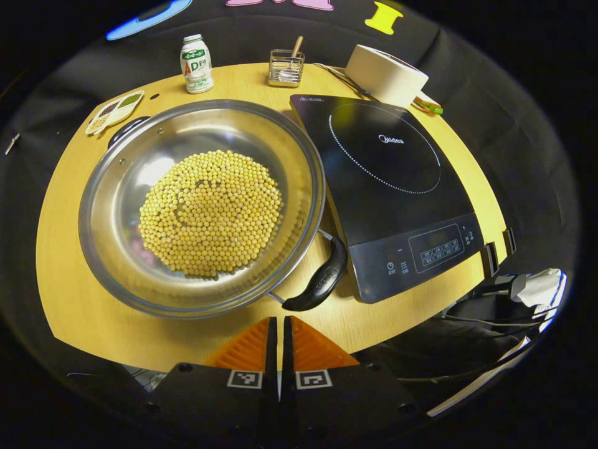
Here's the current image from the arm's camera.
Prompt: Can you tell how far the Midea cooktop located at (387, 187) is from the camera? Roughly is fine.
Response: About 23 cm from the camera.

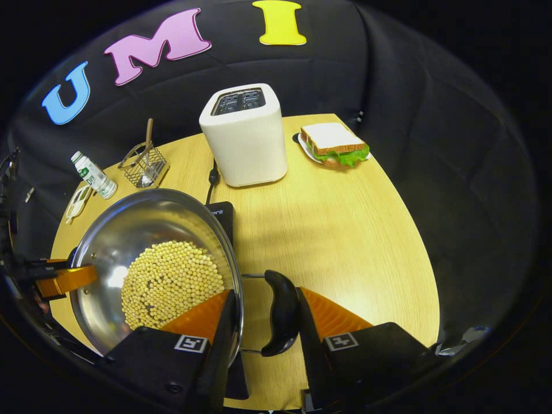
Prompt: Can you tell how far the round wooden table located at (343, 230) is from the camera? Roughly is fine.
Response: About 27 cm from the camera.

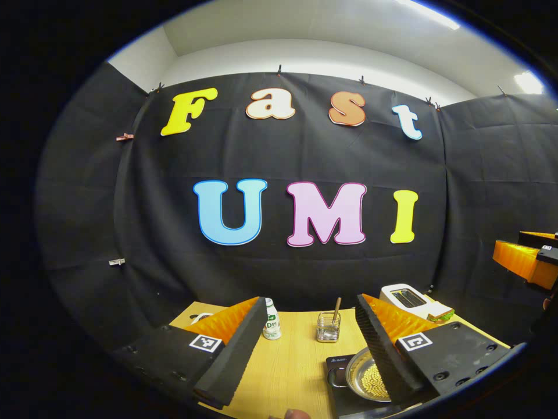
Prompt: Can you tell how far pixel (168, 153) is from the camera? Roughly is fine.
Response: About 79 cm from the camera.

